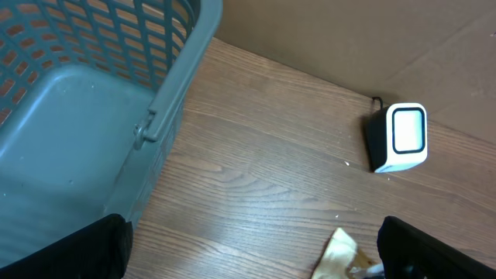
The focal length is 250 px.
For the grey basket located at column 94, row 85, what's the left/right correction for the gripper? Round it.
Left 27 cm
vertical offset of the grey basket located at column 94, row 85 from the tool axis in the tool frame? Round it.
Down 3 cm
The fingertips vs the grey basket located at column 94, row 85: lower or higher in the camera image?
Lower
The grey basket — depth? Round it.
43 cm
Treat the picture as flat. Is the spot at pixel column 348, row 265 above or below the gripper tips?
Below
